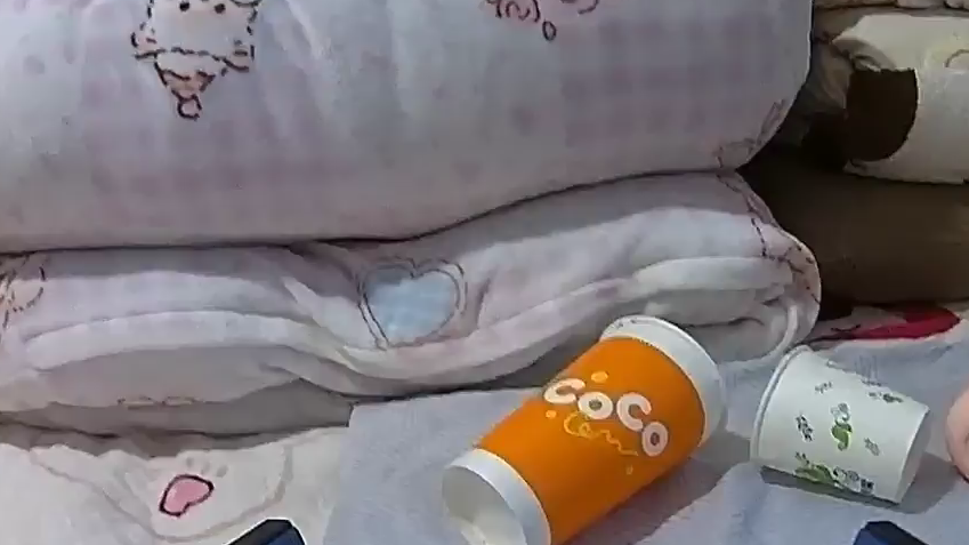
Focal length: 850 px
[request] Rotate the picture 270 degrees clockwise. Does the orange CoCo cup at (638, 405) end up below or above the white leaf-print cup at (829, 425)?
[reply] below
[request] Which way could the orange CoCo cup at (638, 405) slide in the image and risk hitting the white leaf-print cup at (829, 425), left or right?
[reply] right
